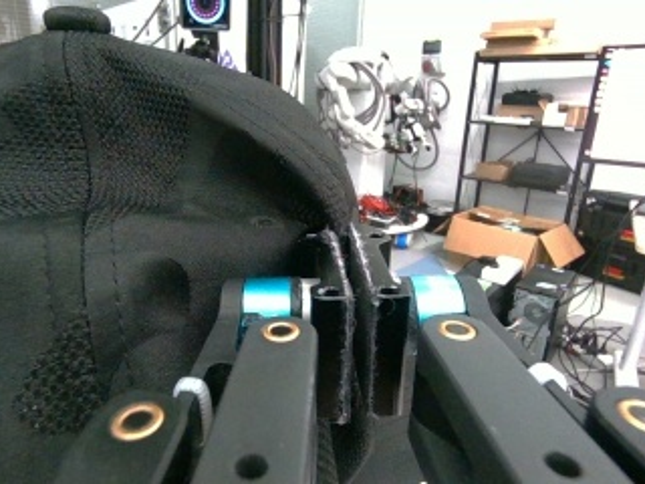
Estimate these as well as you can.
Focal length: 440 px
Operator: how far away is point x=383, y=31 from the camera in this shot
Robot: roughly 318 centimeters
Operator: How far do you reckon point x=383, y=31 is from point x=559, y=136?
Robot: roughly 140 centimeters
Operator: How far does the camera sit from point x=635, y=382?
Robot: roughly 152 centimeters
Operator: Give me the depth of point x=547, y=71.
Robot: roughly 274 centimeters
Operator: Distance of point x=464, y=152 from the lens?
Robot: roughly 304 centimeters
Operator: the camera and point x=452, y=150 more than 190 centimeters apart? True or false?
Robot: true
